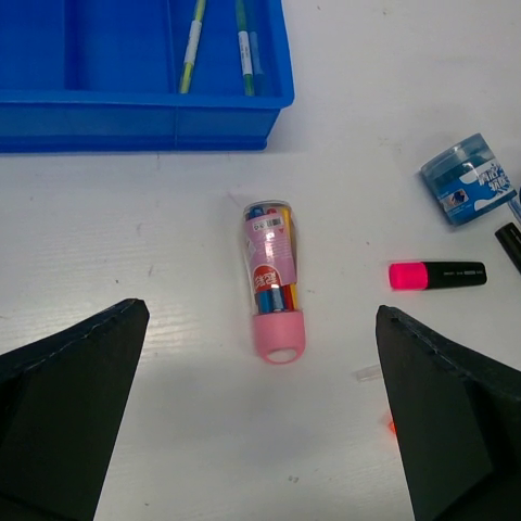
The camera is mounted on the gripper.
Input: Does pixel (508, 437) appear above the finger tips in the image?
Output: No.
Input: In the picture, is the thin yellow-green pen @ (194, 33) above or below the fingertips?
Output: In the picture, the thin yellow-green pen @ (194, 33) is above the fingertips.
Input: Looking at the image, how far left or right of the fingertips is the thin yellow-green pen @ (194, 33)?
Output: 7.6cm left, approximately.
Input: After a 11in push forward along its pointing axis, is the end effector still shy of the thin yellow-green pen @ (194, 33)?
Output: Yes.
